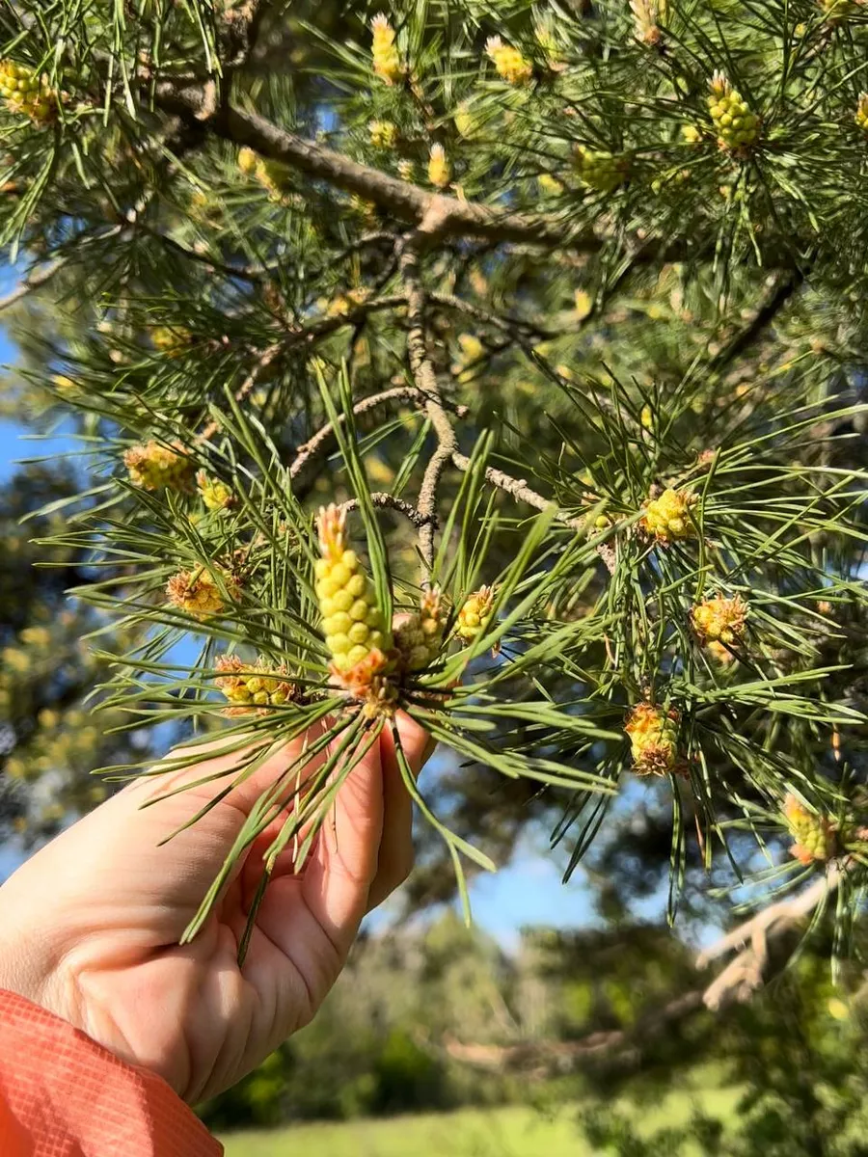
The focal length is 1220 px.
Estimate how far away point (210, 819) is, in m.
0.38
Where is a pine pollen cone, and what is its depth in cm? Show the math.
Pixel: (348, 612)
Edge pixels: (325, 508), (366, 698)
Apparent size = √((366 − 325)² + (698 − 508)²) = 194 px
Real size ≈ 4.3 cm
Depth = focal length × real size / apparent size = 1220 × 4.3 / 194 = 27.0 cm
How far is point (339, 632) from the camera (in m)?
0.27
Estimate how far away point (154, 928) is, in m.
0.37
